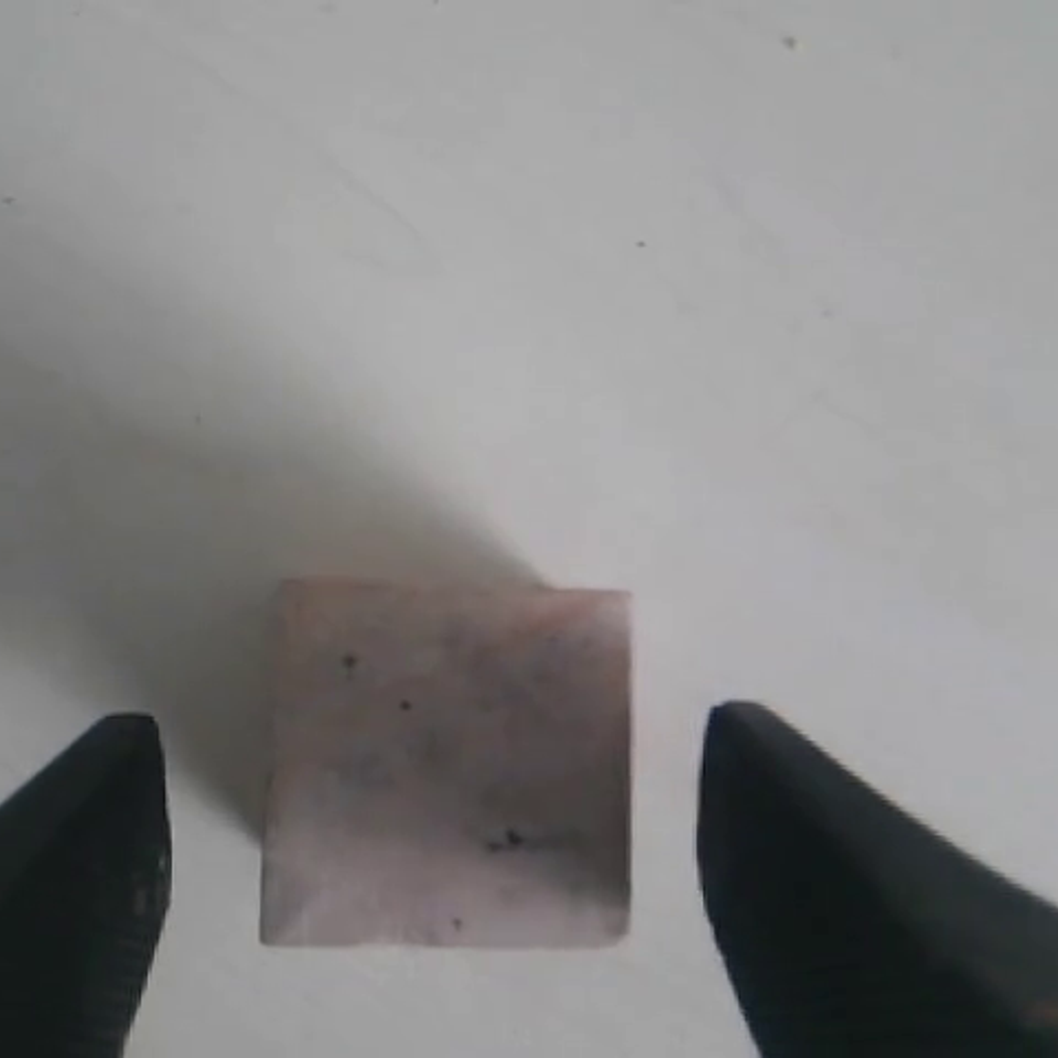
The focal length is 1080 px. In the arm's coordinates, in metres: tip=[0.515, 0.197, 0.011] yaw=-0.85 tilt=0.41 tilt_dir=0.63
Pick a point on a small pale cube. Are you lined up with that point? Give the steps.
Small pale cube: at (450, 794)
Where the gripper would land: (433, 791)
Offset right in the picture ~ 0.003 m
Offset up in the picture ~ 0.000 m
Picture right, in the arm's axes = (cos(yaw), sin(yaw)) = (cos(-0.85), sin(-0.85)) = (0.660, -0.751)
Picture up, in the arm's axes = (-sin(yaw), cos(yaw)) = (0.751, 0.660)
Move = offset right * picture right + offset up * picture up = 0.003 * (0.660, -0.751) + 0.000 * (0.751, 0.660) = (0.002, -0.002) m
Target = tip + move = (0.515, 0.197) + (0.002, -0.002) = (0.517, 0.195) m
Length of the move = sqrt(0.002**2 + (-0.002)**2) = 0.003 m
Lined up (within 0.02 m)? 0.003 < 0.02, so yes
